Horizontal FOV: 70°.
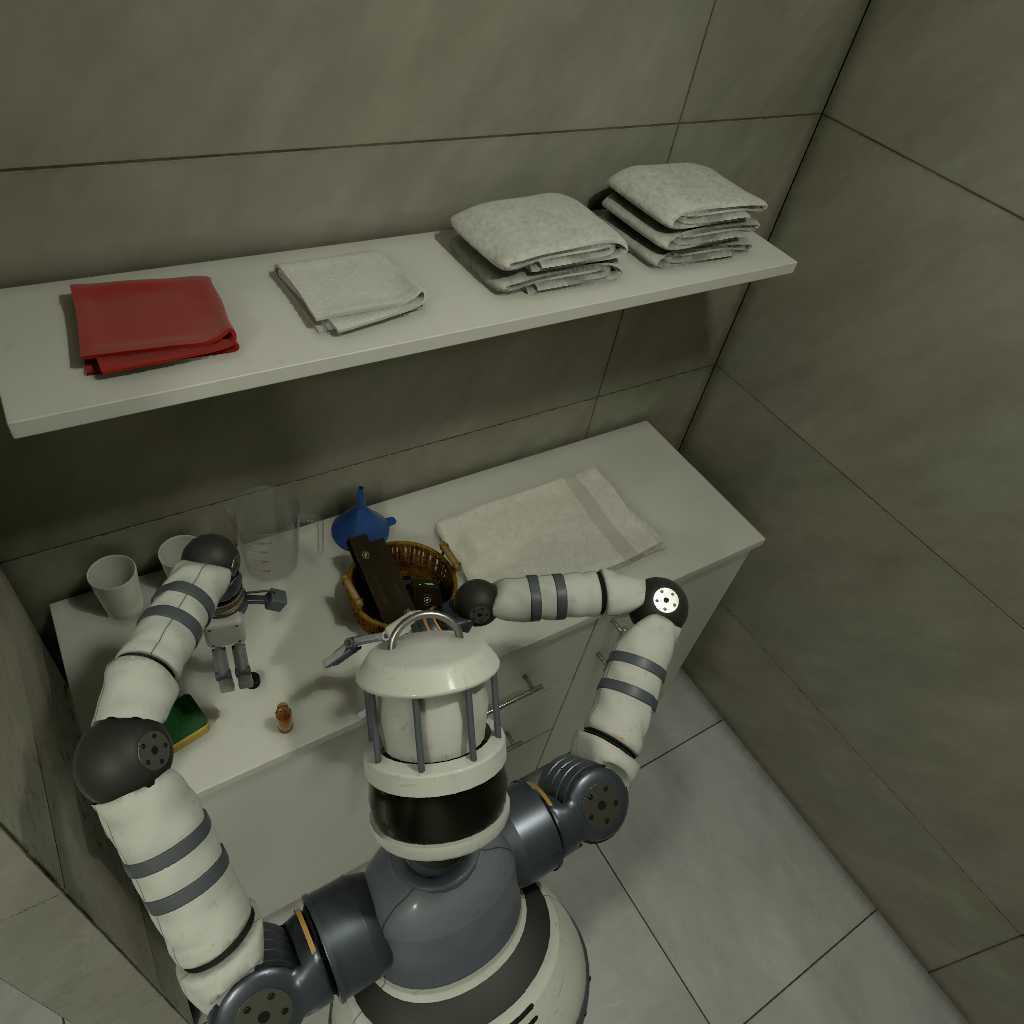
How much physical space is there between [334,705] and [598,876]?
1065mm

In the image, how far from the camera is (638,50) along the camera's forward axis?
1129 millimetres

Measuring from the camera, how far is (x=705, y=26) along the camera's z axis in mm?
1163

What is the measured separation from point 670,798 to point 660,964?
42.2 cm

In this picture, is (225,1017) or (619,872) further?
(619,872)

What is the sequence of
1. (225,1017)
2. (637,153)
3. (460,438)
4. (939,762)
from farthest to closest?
(939,762) → (460,438) → (637,153) → (225,1017)

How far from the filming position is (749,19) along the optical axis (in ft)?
3.930

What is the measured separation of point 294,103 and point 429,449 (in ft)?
2.347

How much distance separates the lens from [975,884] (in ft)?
5.467

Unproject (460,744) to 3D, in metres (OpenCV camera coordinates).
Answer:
(-0.051, 0.229, 0.720)

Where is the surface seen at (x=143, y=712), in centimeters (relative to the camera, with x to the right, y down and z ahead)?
(-36.9, 20.1, 73.4)

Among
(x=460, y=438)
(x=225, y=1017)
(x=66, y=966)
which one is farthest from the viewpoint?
(x=460, y=438)

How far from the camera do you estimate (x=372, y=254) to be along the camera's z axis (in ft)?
3.395

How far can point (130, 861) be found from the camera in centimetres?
71.2

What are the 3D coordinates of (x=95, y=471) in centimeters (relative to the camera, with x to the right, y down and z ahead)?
(-64.7, -6.3, 113.8)

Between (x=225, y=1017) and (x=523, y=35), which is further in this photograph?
(x=523, y=35)

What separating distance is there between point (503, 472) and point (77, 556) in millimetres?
849

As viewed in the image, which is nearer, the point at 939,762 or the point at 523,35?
the point at 523,35

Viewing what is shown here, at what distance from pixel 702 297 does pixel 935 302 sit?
46.9 centimetres

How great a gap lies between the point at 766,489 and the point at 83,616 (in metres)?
1.520

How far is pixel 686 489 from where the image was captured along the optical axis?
172.0 centimetres

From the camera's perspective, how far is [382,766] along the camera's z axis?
2.347 ft

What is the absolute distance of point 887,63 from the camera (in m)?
1.312
